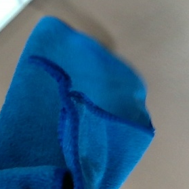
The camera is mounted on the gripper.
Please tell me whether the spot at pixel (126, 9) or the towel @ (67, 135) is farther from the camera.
That would be the spot at pixel (126, 9).
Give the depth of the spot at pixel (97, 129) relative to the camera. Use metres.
Depth: 0.219 m.
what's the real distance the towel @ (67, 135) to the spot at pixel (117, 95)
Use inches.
The distance is about 3.2 in.
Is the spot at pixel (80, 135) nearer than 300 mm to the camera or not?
Yes
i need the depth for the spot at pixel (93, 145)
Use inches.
Somewhere near 8.2 in.
